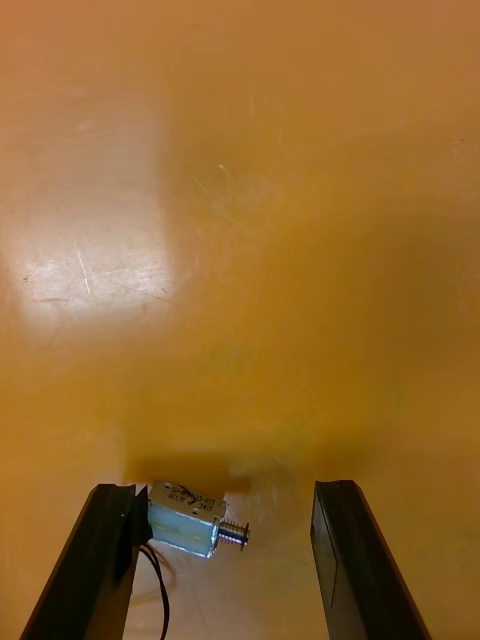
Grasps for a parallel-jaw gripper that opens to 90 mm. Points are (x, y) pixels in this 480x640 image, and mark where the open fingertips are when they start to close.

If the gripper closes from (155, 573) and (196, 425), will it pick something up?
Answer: Yes

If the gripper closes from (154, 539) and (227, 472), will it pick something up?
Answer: Yes

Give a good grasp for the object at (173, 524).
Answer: [[177, 561], [214, 456]]

